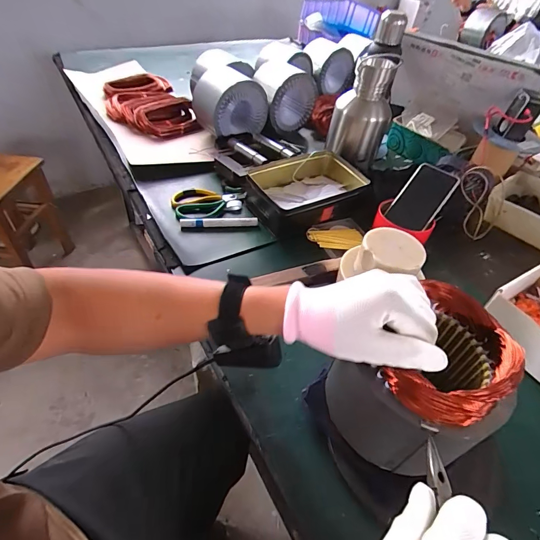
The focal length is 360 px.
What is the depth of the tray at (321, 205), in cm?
72.2
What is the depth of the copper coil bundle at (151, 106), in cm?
100.0
